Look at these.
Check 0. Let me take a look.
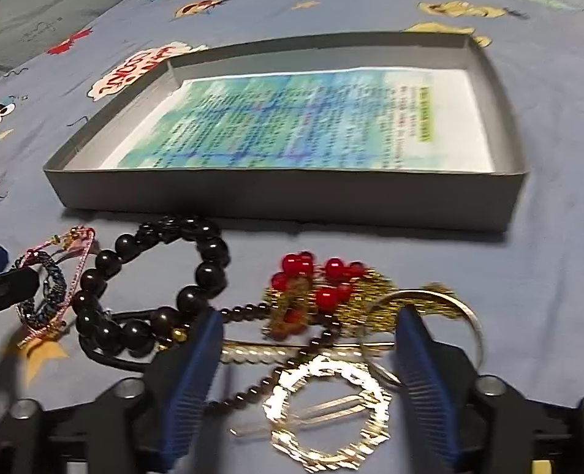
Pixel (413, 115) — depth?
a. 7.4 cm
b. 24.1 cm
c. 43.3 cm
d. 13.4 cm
b
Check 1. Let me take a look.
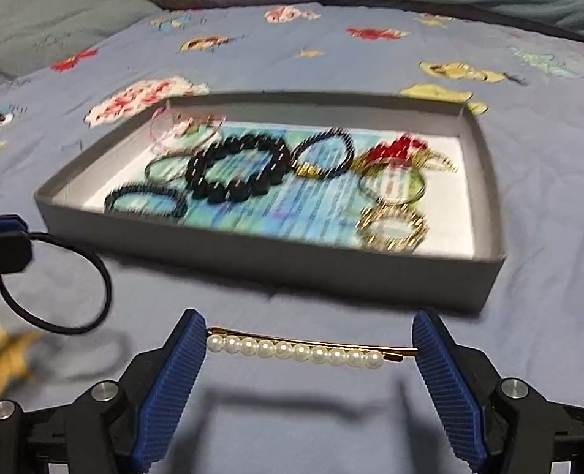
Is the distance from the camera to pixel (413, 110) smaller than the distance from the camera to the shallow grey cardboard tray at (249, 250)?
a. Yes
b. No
b
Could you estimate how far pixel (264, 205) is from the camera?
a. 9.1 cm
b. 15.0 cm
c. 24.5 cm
c
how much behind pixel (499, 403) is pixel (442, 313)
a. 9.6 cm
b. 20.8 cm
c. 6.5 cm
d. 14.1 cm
a
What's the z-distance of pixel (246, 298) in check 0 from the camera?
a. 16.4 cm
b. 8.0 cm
a
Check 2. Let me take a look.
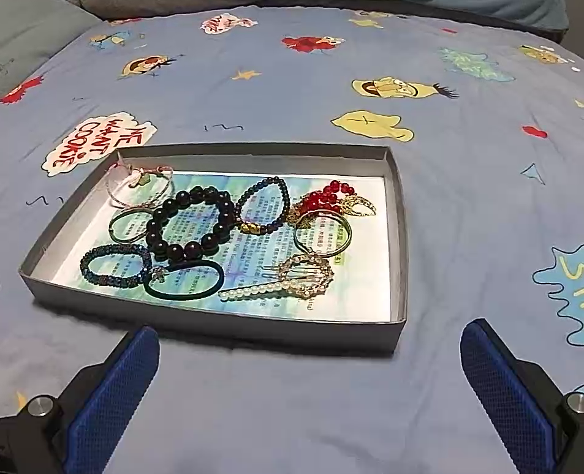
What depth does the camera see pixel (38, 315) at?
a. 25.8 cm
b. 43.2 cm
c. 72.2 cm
a
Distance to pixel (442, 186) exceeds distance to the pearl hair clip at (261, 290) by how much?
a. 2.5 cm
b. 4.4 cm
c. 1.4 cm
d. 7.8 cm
d
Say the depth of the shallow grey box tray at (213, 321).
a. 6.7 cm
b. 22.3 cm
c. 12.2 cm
b
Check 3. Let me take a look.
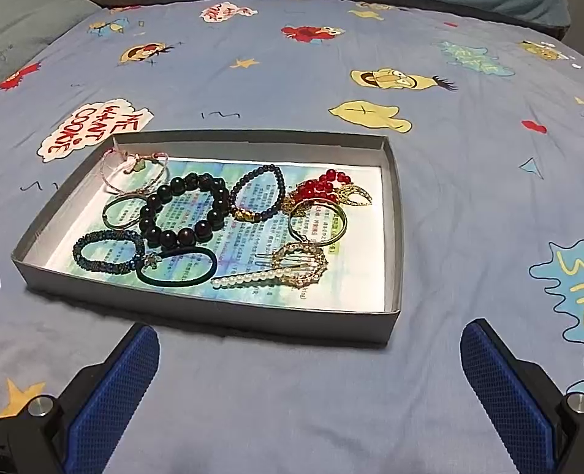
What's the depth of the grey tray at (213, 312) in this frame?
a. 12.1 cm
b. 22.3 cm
b
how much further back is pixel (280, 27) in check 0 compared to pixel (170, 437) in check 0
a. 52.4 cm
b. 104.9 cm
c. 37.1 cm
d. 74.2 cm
c
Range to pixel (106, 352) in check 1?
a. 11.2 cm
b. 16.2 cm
b
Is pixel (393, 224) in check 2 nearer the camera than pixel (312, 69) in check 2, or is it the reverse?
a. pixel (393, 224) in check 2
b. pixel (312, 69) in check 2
a
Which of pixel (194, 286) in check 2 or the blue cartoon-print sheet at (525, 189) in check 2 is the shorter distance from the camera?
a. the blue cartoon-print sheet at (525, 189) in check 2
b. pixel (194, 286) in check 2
b
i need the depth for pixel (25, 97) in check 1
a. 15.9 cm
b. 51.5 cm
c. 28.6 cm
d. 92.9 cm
b
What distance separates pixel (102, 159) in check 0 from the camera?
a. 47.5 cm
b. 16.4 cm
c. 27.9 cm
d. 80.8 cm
c
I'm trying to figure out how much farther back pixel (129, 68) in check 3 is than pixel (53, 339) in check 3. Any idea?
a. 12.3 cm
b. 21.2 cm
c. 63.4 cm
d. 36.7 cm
d
